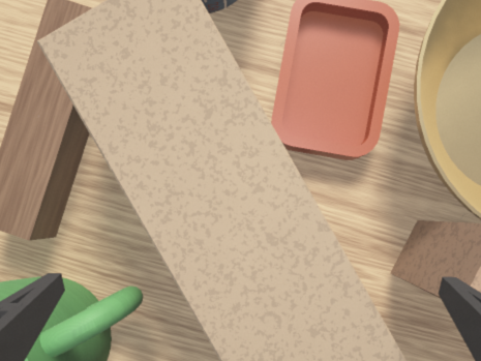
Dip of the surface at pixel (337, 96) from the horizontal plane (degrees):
0
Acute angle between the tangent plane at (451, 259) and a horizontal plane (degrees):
90
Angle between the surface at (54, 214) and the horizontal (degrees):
90
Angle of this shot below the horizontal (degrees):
85
